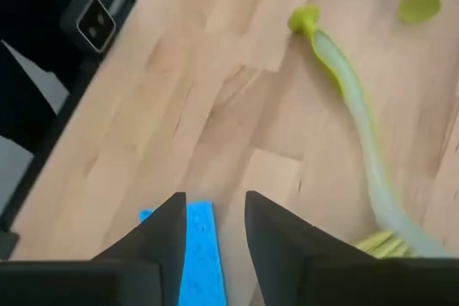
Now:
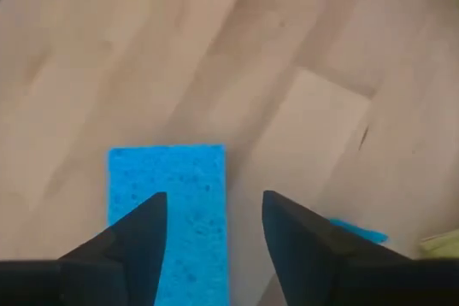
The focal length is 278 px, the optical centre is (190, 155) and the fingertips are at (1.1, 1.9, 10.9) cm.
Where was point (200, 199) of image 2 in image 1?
[199, 237]
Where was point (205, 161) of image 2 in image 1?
[200, 212]
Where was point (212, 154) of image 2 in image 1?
[204, 207]
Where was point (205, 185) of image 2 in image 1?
[201, 227]
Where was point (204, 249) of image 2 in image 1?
[205, 269]
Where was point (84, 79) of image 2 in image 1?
[120, 170]
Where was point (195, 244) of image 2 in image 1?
[199, 266]
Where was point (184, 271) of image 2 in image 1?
[194, 286]
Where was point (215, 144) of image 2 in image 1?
[205, 201]
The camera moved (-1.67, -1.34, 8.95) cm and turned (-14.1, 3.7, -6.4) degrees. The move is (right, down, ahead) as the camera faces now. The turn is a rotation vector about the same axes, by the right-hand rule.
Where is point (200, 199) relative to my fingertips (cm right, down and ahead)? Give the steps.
In image 1: (199, 237)
Lens distortion: small
With the camera's turn undone = (199, 237) rotated by (14.1, -3.7, 6.4) degrees = (176, 166)
Parallax in y = 166 - 199 = -33 px
Pixels from centre = 166 - 155 = 11 px
Depth = (focal length * move down - pixels from centre * move ahead) / parallax = (278 * (-1.34) - 11 * 8.95) / (-33) = (-372.52 - 98.45) / (-33) = -470.97 / (-33) = 14.3 cm
Right of the camera = (x - centre x) * depth / focal length = (200 - 190) * 14.3 / 278 = 0.5 cm
Down from the camera = (y - centre y) * depth / focal length = (199 - 155) * 14.3 / 278 = 2.3 cm
From the fingertips = (right, down, depth) - fingertips = (0.5, 2.3, 14.3) - (1.1, 1.9, 10.9) = (-0.6, 0.4, 3.4) cm
Between the fingers? no
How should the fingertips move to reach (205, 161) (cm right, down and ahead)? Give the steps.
In image 1: (200, 212)
Lens distortion: small
With the camera's turn undone = (200, 212) rotated by (14.1, -3.7, 6.4) degrees = (179, 143)
Parallax in x = 179 - 205 = -26 px
Pixels from centre = 179 - 190 = -11 px
Depth = (focal length * move right - pixels from centre * move ahead) / parallax = (278 * (-1.67) - (-11) * 8.95) / (-26) = (-464.26 - (-98.45)) / (-26) = -365.81 / (-26) = 14.1 cm
Right of the camera = (x - centre x) * depth / focal length = (205 - 190) * 14.1 / 278 = 0.8 cm
Down from the camera = (y - centre y) * depth / focal length = (161 - 155) * 14.1 / 278 = 0.3 cm
From the fingertips = (right, down, depth) - fingertips = (0.8, 0.3, 14.1) - (1.1, 1.9, 10.9) = (-0.3, -1.6, 3.2) cm
Between the fingers? no
